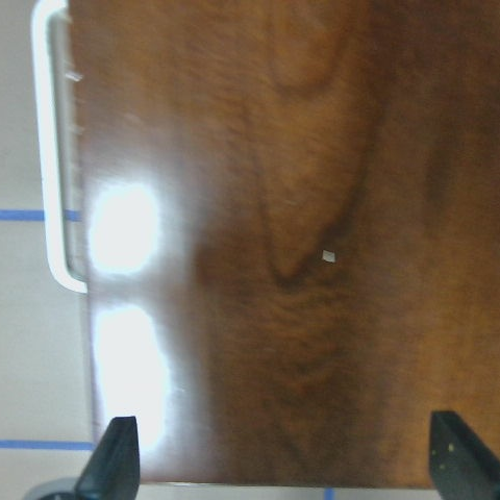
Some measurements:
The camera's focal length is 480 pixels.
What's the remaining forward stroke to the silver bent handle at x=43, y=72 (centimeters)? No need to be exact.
Around 16 centimetres to go.
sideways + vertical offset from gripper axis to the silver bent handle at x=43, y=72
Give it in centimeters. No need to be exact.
Go 14 centimetres left and 15 centimetres up.
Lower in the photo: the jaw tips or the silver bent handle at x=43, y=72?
The jaw tips are lower in the photo.
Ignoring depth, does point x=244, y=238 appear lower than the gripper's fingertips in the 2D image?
No.
